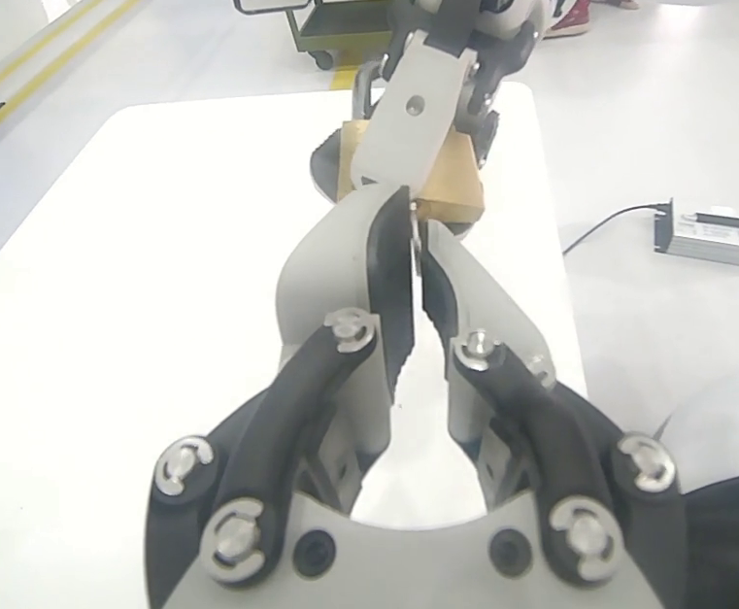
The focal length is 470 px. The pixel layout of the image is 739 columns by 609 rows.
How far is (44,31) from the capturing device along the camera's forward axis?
92.52 inches

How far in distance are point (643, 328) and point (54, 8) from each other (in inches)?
123.19

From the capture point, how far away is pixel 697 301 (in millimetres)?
975

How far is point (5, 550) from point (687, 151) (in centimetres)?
164.1

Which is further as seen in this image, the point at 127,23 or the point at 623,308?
the point at 127,23

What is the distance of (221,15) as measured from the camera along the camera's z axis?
2387 mm

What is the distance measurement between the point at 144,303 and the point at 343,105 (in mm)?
333

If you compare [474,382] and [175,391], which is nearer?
[474,382]

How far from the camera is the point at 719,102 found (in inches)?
53.13

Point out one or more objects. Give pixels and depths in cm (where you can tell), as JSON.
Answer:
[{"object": "key", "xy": [417, 235]}, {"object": "grey power brick", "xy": [720, 236], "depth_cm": 95.8}]

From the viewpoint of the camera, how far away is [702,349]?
3.024ft

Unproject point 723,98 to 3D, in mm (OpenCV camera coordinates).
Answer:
(1222, -694, 1355)

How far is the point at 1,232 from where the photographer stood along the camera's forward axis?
1629mm

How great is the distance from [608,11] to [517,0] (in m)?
2.319

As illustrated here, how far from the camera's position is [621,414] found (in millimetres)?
897

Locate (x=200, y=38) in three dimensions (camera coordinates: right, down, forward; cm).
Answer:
(-86.6, -133.3, 225.5)

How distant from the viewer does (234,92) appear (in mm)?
1880

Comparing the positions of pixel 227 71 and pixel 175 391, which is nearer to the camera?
pixel 175 391
